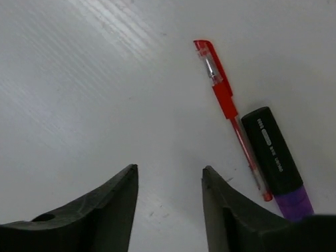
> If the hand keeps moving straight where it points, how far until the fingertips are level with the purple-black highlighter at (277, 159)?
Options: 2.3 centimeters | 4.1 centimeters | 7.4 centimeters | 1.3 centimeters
4.1 centimeters
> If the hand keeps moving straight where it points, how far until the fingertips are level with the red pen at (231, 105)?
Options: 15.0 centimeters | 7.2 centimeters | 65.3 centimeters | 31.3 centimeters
7.2 centimeters
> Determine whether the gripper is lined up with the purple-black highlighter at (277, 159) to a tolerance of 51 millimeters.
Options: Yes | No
No
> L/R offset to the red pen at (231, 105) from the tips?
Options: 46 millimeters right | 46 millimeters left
46 millimeters right
